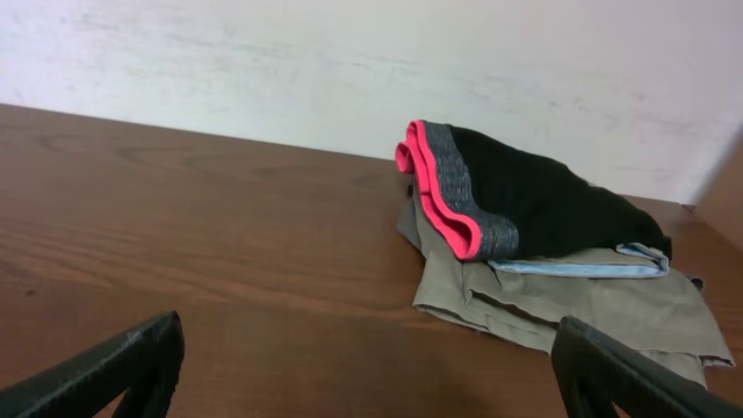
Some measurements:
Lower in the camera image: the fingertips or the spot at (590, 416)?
The spot at (590, 416) is lower in the camera image.
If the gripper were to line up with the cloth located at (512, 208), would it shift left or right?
Confirmed: right.
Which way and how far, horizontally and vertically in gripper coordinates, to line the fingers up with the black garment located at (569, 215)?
Shift 20.0 centimeters right and 9.2 centimeters down.
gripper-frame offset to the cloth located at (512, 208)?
Shift 14.1 centimeters right, 8.5 centimeters down and 26.9 centimeters forward.
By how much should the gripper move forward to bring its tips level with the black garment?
Still 26.8 centimeters.
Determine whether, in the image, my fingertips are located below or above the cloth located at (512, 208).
In the image, the fingertips are below the cloth located at (512, 208).
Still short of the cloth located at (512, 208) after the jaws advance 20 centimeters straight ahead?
yes
